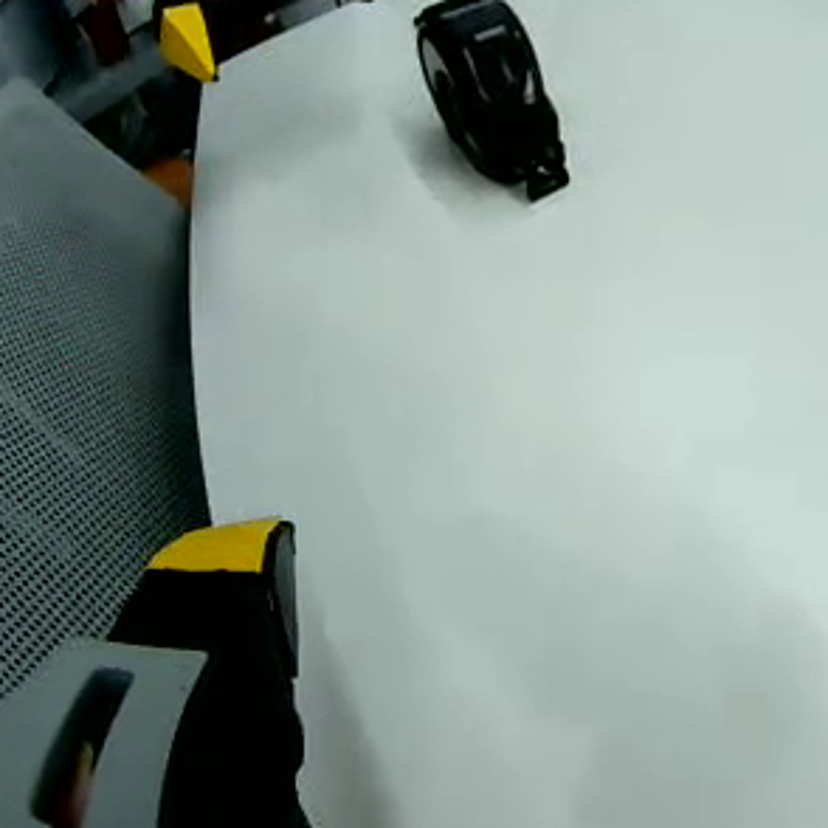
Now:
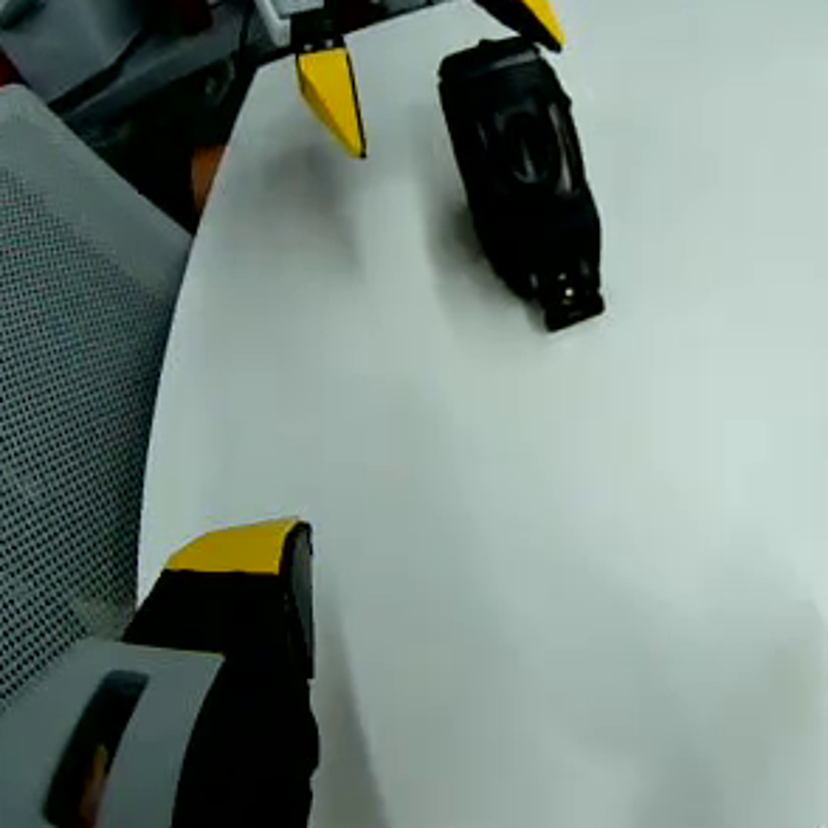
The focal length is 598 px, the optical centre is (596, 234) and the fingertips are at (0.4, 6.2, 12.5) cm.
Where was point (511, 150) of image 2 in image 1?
[492, 64]
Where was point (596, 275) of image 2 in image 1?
[561, 155]
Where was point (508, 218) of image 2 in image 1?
[489, 118]
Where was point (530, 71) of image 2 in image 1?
[496, 9]
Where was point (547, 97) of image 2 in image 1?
[512, 25]
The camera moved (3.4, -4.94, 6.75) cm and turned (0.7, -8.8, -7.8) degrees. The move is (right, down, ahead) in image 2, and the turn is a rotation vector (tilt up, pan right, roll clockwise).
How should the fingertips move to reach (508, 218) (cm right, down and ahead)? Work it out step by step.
In image 1: (489, 118)
Lens distortion: small
With the camera's turn undone = (489, 118) rotated by (-0.7, 8.8, 7.8) degrees = (598, 120)
Parallax in y = 120 - 218 = -98 px
Pixels from centre = 120 - 234 = -114 px
Depth = (focal length * move down - pixels from centre * move ahead) / parallax = (598 * (-4.94) - (-114) * 6.75) / (-98) = (-2954.12 - (-769.5)) / (-98) = -2184.62 / (-98) = 22.3 cm
Right of the camera = (x - centre x) * depth / focal length = (508 - 596) * 22.3 / 598 = -3.3 cm
Down from the camera = (y - centre y) * depth / focal length = (218 - 234) * 22.3 / 598 = -0.6 cm
From the fingertips = (right, down, depth) - fingertips = (-3.3, -0.6, 22.3) - (0.4, 6.2, 12.5) = (-3.7, -6.8, 9.8) cm
Would closing now pinch that exact spot? no
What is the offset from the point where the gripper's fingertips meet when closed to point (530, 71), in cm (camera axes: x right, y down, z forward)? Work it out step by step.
In image 1: (496, 9)
Lens distortion: small
With the camera's turn undone = (496, 9) rotated by (-0.7, 8.8, 7.8) degrees = (619, 14)
Parallax in x = 619 - 530 = 89 px
Pixels from centre = 619 - 596 = 23 px
Depth = (focal length * move right - pixels from centre * move ahead) / parallax = (598 * 3.4 - 23 * 6.75) / 89 = (2033.2 - 155.25) / 89 = 1877.95 / 89 = 21.1 cm
Right of the camera ~ -2.4 cm
Down from the camera ~ -5.9 cm
From the fingertips = (right, down, depth) - fingertips = (-2.4, -5.9, 21.1) - (0.4, 6.2, 12.5) = (-2.8, -12.1, 8.6) cm
Would closing now pinch that exact spot? no
